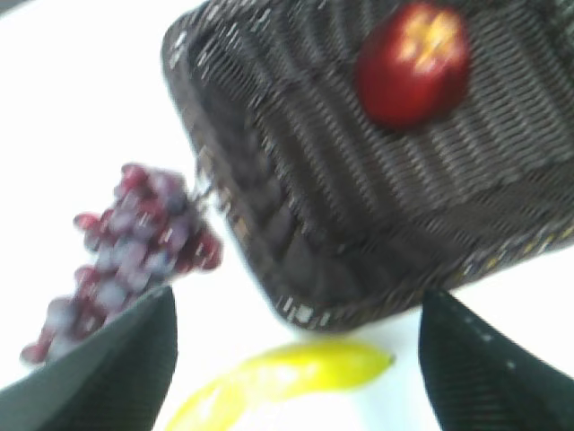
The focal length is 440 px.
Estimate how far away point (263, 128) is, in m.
0.315
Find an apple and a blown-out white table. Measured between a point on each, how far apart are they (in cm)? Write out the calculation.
Apple: at (413, 65), depth ≈ 28.3 cm
Blown-out white table: at (81, 109), depth ≈ 30.8 cm
Difference in the image plane ≈ 22.4 cm
Depth difference = 30.8 - 28.3 = 2.5 cm
Total distance = √(difference in the image plane² + depth difference²) = √(22.4² + 2.5²) = 22.5 cm
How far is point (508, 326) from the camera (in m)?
0.327
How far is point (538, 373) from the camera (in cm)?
7.8
